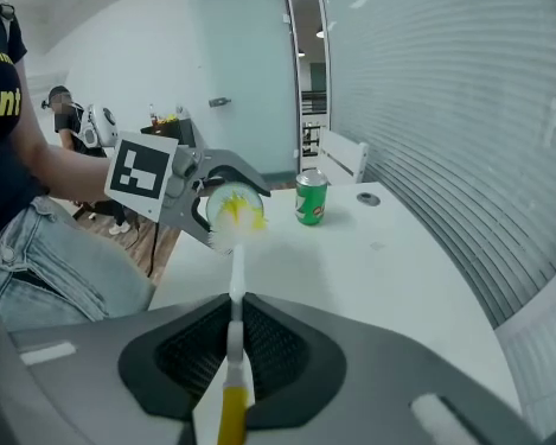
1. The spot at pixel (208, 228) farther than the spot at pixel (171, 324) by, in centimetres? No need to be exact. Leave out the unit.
17
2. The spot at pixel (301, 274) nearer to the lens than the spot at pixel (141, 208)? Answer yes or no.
No
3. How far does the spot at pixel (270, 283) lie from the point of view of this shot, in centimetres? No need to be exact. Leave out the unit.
31
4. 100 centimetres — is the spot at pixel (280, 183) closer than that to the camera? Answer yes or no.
No
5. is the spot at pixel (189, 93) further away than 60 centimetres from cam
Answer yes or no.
Yes
